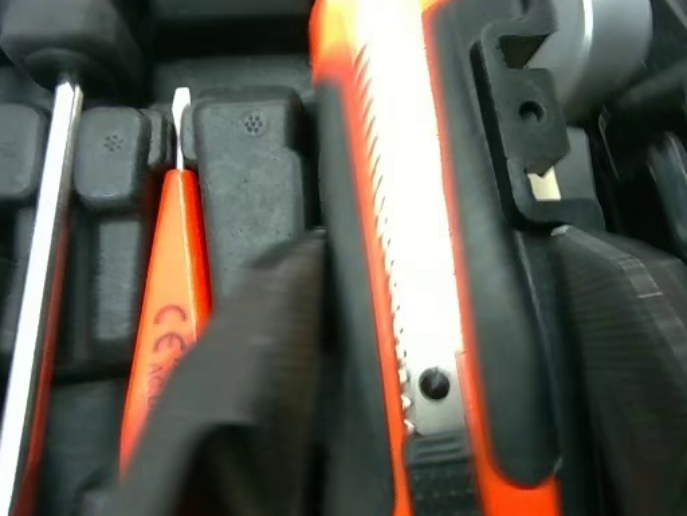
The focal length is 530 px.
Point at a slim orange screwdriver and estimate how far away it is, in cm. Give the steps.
Position in the image: (176, 307)
Edge pixels: (148, 279), (210, 288)
Size in the image = sqrt((210 - 148)**2 + (288 - 279)**2) = 63 px
Physical size ~ 1.1 cm
Depth = focal length * physical size / size in the image = 530 * 1.1 / 63 = 9.3 cm
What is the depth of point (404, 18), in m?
0.109
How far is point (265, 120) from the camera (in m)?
0.104
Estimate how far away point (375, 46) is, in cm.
10.8
